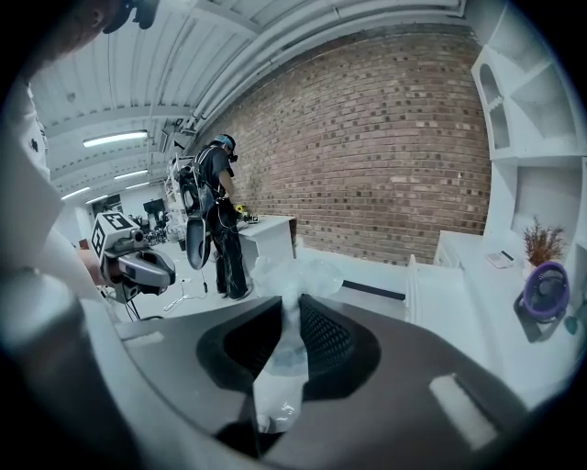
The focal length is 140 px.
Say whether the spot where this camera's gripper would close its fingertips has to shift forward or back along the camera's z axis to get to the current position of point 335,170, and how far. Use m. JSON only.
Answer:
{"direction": "forward", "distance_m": 1.051}

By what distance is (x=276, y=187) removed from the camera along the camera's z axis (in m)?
1.637

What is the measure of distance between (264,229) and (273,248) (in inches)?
9.28

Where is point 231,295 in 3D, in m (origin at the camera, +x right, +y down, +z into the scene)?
(-0.652, 0.672, 1.305)

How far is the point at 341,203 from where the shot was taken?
1227mm

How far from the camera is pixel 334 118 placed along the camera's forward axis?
987 mm

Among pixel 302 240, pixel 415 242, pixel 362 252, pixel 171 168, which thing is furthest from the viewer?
pixel 171 168

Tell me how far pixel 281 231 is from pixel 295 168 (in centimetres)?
68.9

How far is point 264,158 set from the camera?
5.223 feet

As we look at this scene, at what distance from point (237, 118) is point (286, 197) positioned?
4.875ft

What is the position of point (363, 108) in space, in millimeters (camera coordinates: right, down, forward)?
(557, -976, 821)

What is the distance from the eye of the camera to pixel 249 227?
4.484 feet

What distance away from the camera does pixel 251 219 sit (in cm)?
146.3

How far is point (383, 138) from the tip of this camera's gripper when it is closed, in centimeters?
126.3

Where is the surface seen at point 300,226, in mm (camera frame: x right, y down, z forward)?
(75, -55, 1602)

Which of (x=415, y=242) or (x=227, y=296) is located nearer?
(x=415, y=242)

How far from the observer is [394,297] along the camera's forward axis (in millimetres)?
1097

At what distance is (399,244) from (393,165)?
64.9cm

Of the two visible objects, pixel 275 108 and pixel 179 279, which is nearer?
pixel 275 108

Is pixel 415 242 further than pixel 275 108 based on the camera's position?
No

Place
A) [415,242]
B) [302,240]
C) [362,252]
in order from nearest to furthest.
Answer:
[415,242] → [362,252] → [302,240]

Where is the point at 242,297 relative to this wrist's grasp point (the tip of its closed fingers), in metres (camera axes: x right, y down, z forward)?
(-0.554, 0.679, 1.275)

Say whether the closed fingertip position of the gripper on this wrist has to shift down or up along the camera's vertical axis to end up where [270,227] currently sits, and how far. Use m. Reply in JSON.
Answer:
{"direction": "up", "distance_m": 0.089}

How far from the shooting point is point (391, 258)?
1.091 meters

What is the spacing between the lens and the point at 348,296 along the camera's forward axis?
128.7cm

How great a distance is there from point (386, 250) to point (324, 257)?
0.656m

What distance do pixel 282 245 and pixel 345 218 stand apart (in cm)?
70.5
